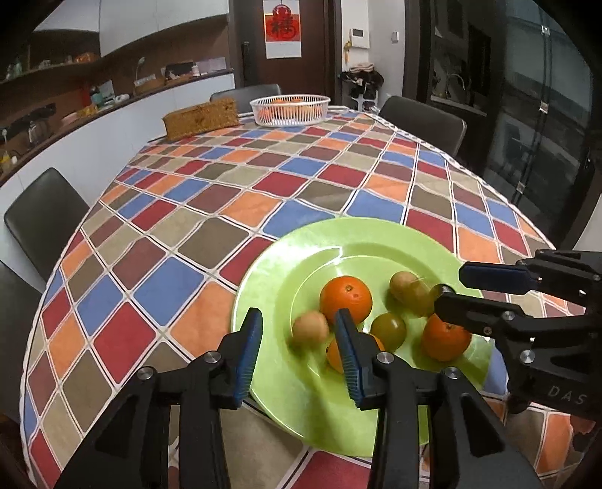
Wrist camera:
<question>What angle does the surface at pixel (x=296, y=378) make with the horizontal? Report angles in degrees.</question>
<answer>21</answer>
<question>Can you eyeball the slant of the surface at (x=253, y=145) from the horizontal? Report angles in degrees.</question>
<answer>0</answer>
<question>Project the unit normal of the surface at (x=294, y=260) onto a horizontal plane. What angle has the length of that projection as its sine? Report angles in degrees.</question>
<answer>17</answer>
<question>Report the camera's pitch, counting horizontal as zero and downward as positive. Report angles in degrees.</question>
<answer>43</answer>
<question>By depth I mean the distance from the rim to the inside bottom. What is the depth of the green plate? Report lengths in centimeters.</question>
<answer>1.6</answer>
